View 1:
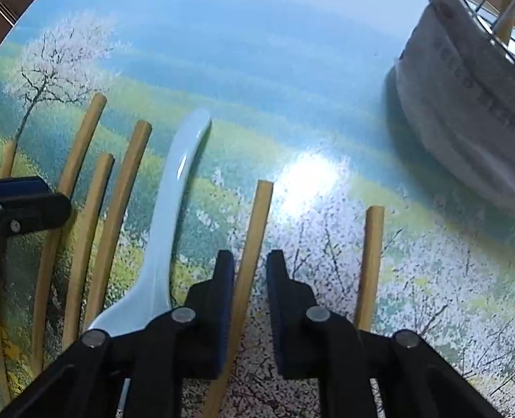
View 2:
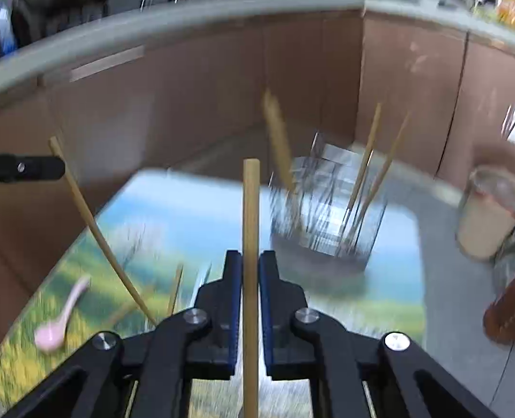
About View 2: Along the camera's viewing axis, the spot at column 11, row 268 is 495 millimeters out.
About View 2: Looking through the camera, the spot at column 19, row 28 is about 565 millimeters away.
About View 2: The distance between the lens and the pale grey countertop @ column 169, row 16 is 494 millimeters.
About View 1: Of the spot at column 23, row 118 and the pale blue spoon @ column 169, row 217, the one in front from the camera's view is the pale blue spoon @ column 169, row 217.
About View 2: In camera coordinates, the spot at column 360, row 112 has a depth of 1263 millimeters.
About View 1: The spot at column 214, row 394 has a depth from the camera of 122 millimeters.
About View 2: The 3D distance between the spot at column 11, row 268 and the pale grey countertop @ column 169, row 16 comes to 672 millimeters.
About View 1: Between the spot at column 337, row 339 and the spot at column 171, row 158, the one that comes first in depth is the spot at column 337, row 339.
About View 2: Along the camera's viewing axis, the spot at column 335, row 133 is 1205 millimeters out.
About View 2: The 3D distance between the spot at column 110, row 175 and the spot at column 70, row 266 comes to 242 millimeters.
